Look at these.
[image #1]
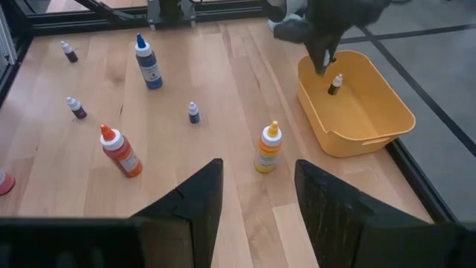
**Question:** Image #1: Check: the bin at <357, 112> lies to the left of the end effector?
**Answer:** no

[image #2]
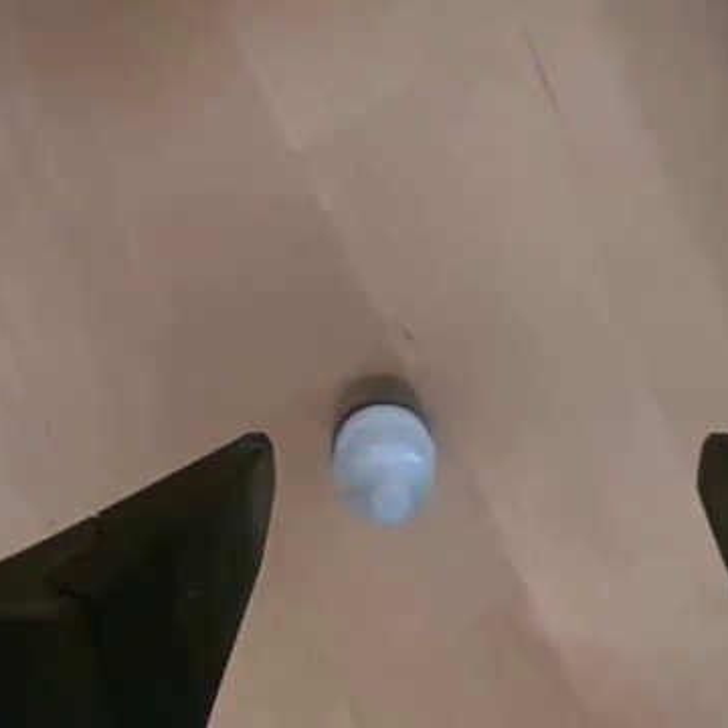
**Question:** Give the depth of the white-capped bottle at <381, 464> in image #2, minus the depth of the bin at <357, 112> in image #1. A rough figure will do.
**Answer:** -38 cm

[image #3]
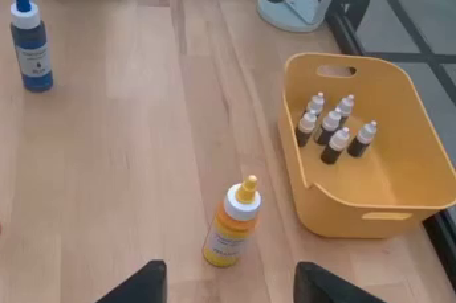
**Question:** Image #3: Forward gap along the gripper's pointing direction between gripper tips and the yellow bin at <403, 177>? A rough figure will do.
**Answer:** 35 cm

